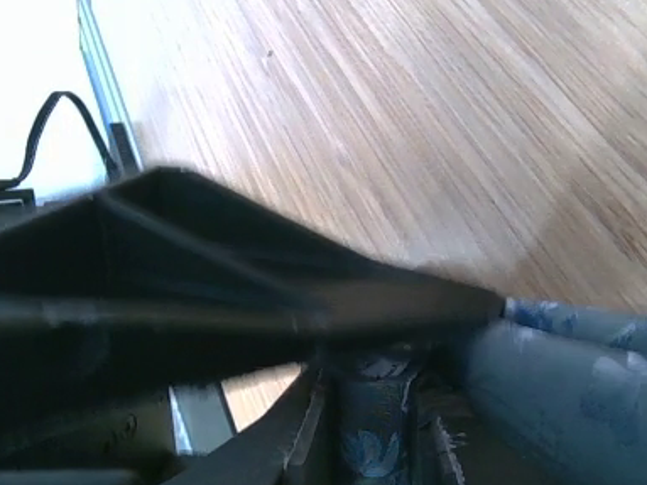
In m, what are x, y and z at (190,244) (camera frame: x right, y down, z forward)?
(-0.025, 0.001, 0.129)

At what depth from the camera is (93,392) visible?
98 mm

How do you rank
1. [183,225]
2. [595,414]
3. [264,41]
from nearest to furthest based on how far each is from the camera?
[595,414], [183,225], [264,41]

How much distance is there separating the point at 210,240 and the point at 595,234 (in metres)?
0.081

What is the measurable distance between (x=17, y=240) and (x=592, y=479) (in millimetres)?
99

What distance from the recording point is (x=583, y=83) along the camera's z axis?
108 mm

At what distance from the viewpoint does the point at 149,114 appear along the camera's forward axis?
1.502ft

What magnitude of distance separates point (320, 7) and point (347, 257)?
0.092 m

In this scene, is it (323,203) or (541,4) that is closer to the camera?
(541,4)

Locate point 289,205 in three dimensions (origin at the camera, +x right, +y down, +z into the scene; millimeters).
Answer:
(-12, -13, 241)

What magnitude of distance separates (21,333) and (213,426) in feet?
1.053

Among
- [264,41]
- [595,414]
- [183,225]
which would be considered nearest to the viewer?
[595,414]

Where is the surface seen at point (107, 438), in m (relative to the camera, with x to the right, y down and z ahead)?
(-0.047, 0.043, 0.146)

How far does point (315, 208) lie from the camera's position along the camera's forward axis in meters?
0.220

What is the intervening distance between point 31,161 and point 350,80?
375mm

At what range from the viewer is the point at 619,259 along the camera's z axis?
4.11 inches

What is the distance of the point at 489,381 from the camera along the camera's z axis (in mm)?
118

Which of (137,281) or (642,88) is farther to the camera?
(137,281)

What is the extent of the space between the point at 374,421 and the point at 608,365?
0.045 m

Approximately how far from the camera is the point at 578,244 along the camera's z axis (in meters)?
0.113

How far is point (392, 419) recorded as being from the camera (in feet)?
0.398

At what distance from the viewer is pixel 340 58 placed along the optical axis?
0.190 m
